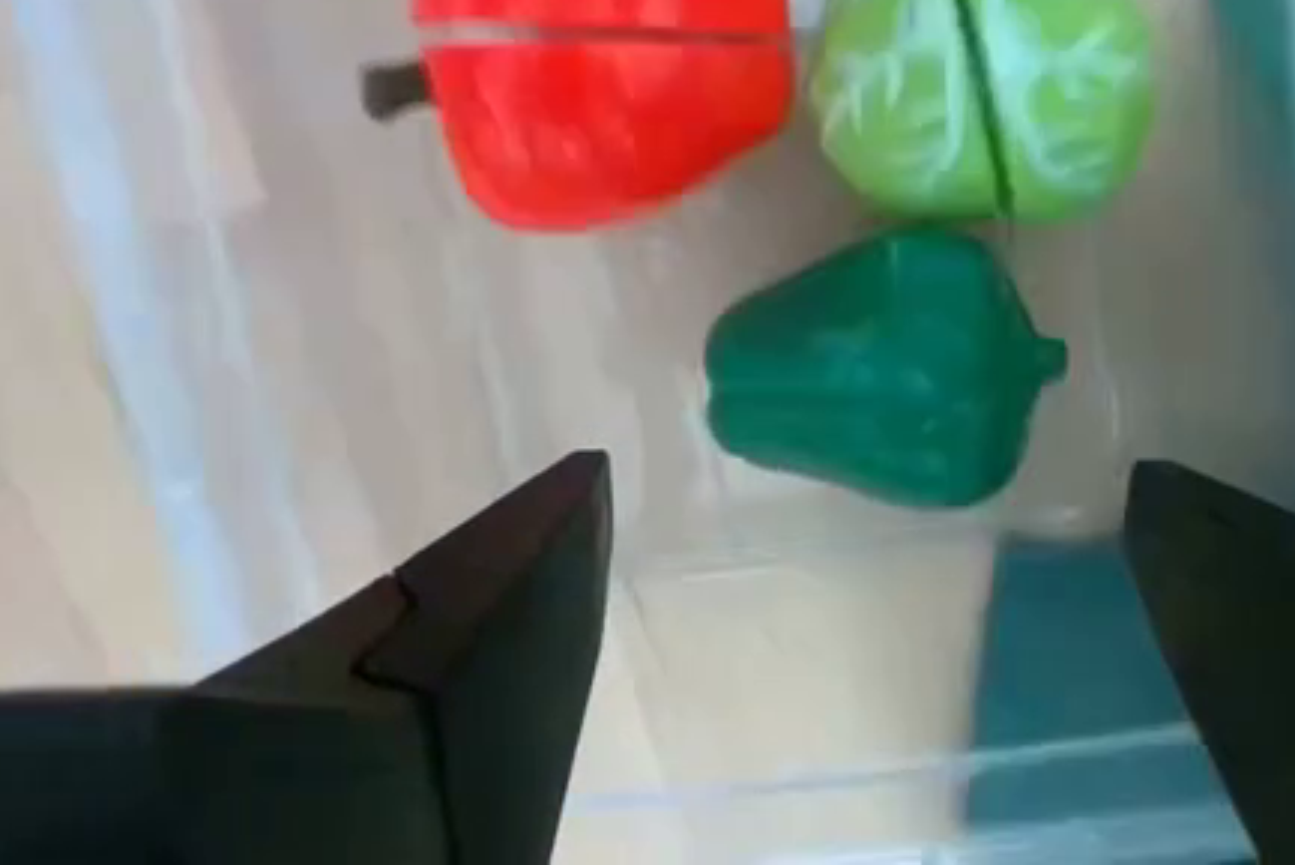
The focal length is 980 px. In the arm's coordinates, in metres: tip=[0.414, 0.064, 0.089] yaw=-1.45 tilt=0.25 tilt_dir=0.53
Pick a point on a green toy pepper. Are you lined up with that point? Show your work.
Green toy pepper: pixel (880, 366)
Going straight down, the gripper lands at: (866, 423)
Error right in the picture ≈ 0.002 m
Error up in the picture ≈ 0.009 m
Picture right, in the arm's axes = (cos(yaw), sin(yaw)) = (cos(-1.45), sin(-1.45)) = (0.121, -0.993)
Picture up, in the arm's axes = (-sin(yaw), cos(yaw)) = (0.993, 0.121)
Move = error right × picture right + error up × picture up = 0.002 × (0.121, -0.993) + 0.009 × (0.993, 0.121) = (0.009, -0.001) m
Target = tip + move = (0.414, 0.064) + (0.009, -0.001) = (0.423, 0.063) m
Distance to move = √(0.009² + (-0.001)²) = 0.009 m
Lined up (within 0.02 m)? 0.009 < 0.02, so yes
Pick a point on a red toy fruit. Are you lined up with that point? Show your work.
Red toy fruit: pixel (620, 85)
Going straight down, the gripper lands at: (866, 423)
Error right in the picture ≈ -0.034 m
Error up in the picture ≈ 0.049 m
Picture right, in the arm's axes = (cos(yaw), sin(yaw)) = (cos(-1.45), sin(-1.45)) = (0.121, -0.993)
Picture up, in the arm's axes = (-sin(yaw), cos(yaw)) = (0.993, 0.121)
Move = error right × picture right + error up × picture up = -0.034 × (0.121, -0.993) + 0.049 × (0.993, 0.121) = (0.045, 0.040) m
Target = tip + move = (0.414, 0.064) + (0.045, 0.040) = (0.459, 0.104) m
Distance to move = √(0.045² + 0.040²) = 0.060 m
Lined up (within 0.02 m)? 0.060 ≥ 0.02, so no
